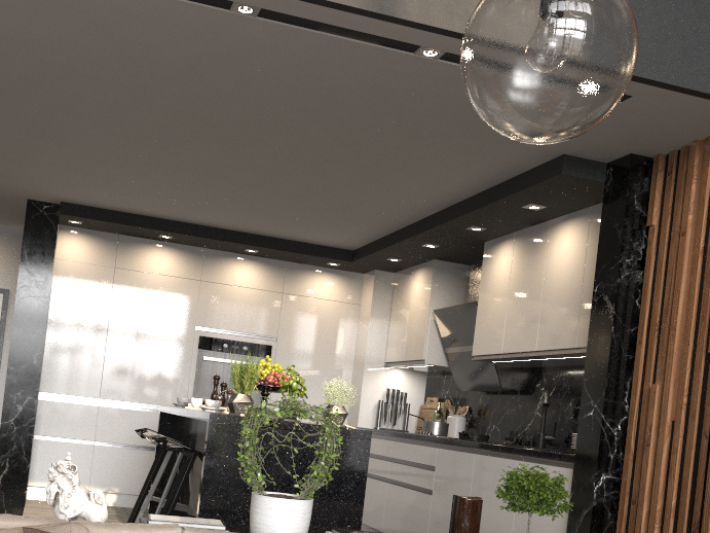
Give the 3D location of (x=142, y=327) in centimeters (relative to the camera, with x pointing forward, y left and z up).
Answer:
(760, 182, -52)

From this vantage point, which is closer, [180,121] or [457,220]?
[180,121]

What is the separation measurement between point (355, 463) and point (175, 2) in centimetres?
251

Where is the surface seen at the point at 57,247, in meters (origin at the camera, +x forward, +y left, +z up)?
(7.47, 2.48, 0.16)

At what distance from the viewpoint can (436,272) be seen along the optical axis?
7277 millimetres

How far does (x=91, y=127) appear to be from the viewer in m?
5.09

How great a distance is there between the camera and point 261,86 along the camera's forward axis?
4.23 meters

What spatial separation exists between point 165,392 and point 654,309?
4.49m

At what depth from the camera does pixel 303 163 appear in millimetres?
5365

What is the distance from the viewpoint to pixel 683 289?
4.24 m

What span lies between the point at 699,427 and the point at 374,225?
330cm

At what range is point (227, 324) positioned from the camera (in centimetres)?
785

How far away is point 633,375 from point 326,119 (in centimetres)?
195

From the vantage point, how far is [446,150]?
488cm

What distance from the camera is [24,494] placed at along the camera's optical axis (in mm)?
6803

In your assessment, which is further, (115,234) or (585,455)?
(115,234)

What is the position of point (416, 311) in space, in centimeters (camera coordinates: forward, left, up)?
(745, -50, -37)

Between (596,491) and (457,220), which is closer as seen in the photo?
(596,491)

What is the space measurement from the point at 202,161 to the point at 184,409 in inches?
59.4

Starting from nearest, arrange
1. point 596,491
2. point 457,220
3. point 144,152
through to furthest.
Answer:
point 596,491 < point 144,152 < point 457,220

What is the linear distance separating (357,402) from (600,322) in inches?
144

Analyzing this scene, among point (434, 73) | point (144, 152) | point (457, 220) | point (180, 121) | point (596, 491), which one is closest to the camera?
point (434, 73)

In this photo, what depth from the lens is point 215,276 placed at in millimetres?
7870
